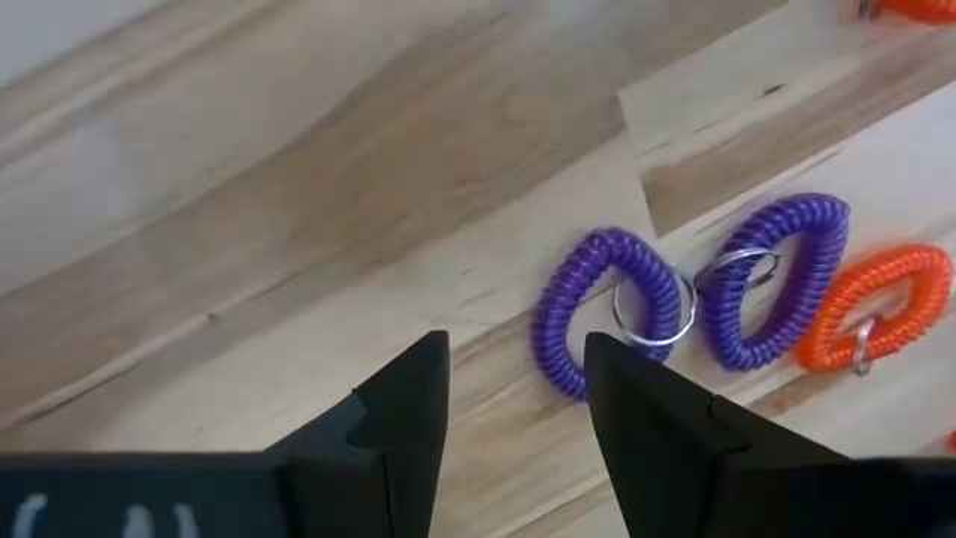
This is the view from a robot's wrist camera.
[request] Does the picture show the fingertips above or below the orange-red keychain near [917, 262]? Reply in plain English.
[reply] In the picture, the fingertips are below the orange-red keychain near [917, 262].
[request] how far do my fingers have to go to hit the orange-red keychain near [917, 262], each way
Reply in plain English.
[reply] Head 14.0 centimetres right, 0.3 centimetres up and 6.0 centimetres forward.
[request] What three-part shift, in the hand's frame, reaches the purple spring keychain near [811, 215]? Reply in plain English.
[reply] 9.0 centimetres right, 2.2 centimetres up and 4.7 centimetres forward, gripper frame.
